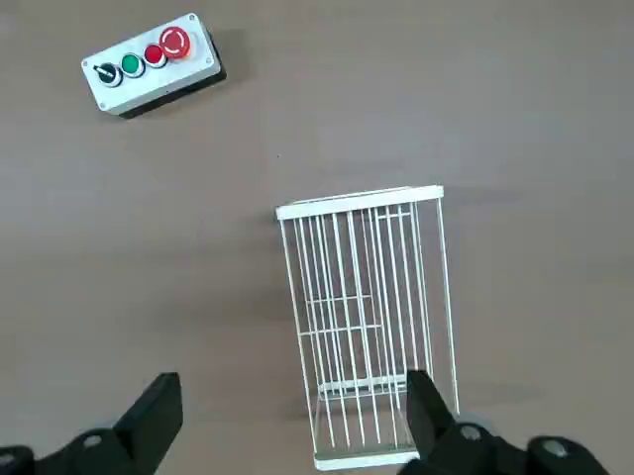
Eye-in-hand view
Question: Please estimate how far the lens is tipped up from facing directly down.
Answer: 8 degrees.

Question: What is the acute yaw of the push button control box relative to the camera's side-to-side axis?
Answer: 20 degrees.

